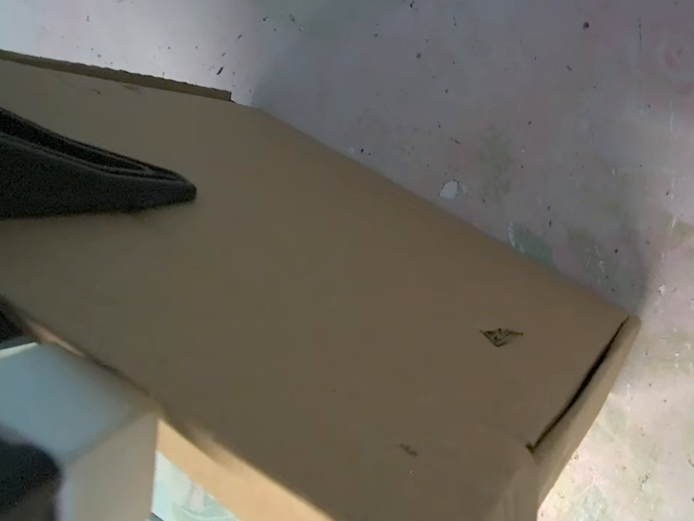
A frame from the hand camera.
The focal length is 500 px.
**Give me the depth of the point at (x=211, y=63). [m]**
Roughly 0.398 metres.

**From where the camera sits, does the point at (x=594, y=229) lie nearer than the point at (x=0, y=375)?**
No.

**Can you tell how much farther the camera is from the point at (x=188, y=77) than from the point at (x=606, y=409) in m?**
Roughly 0.172 metres.

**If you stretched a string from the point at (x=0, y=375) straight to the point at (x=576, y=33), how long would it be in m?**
Roughly 0.264 metres.

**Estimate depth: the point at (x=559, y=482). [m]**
Roughly 0.254 metres.

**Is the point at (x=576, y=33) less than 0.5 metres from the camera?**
Yes.

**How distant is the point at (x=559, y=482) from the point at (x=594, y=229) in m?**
Roughly 0.134 metres.

